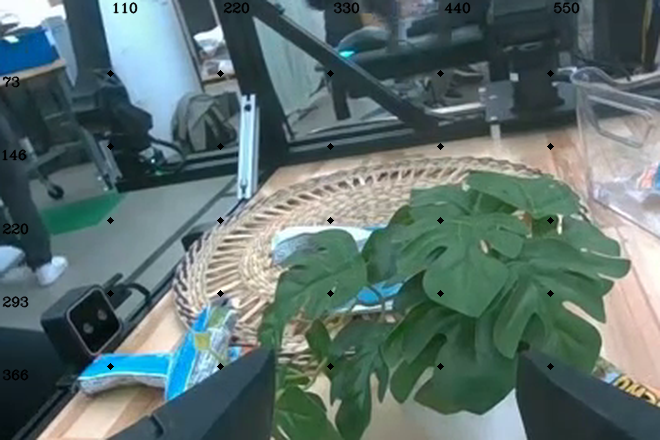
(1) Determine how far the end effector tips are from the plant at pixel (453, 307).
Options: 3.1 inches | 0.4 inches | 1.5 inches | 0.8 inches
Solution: 3.1 inches
